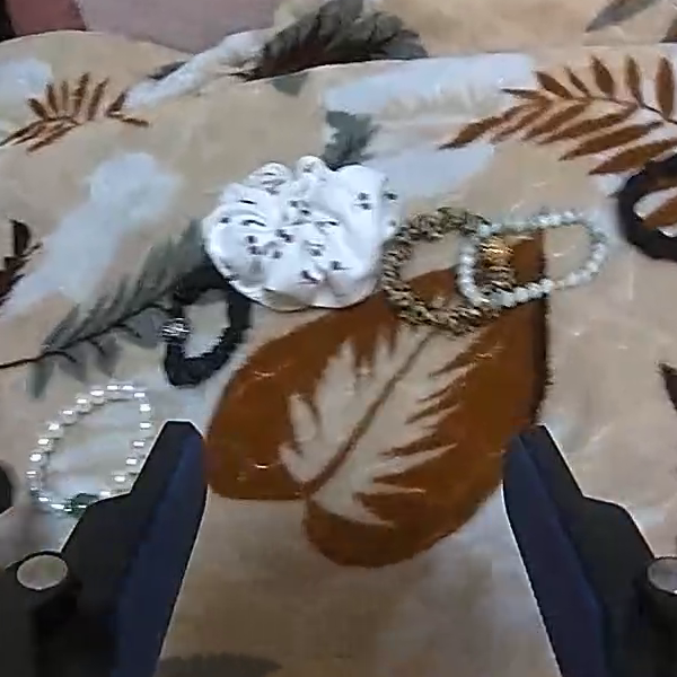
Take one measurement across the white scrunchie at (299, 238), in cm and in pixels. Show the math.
Real span ≈ 8.4 cm
Edges: (203, 240), (395, 227)
Span in the image = √((395 − 203)² + (240 − 227)²) = 192 px
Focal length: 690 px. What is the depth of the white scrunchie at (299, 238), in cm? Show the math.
Depth = focal length × real span / span in the image = 690 × 8.4 / 192 = 30.2 cm
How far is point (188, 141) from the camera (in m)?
0.411
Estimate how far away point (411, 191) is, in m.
0.337
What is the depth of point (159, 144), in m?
0.411
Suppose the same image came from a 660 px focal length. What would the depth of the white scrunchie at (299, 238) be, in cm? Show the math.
Depth = focal length × real span / span in the image = 660 × 8.4 / 192 = 28.9 cm
